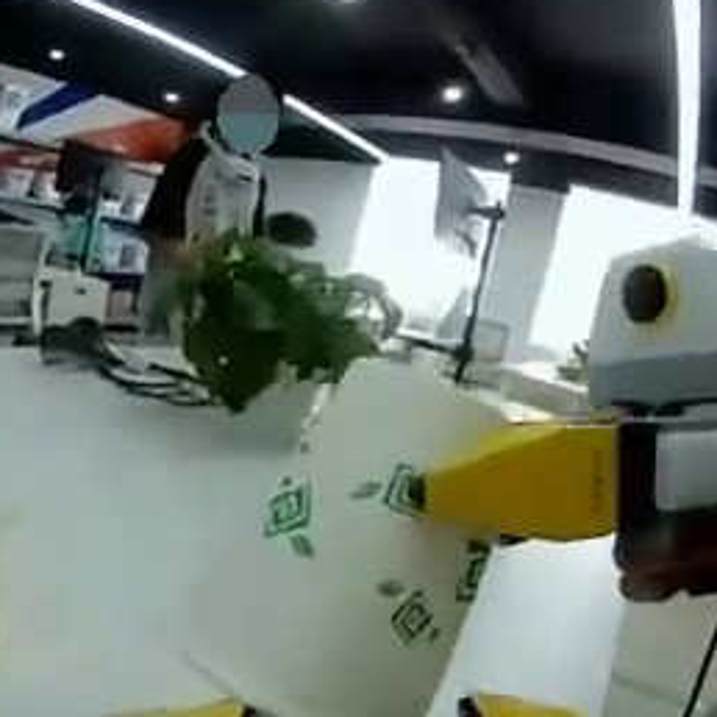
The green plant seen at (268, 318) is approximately 29.6 cm in width.
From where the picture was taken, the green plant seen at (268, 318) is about 76.8 cm away.
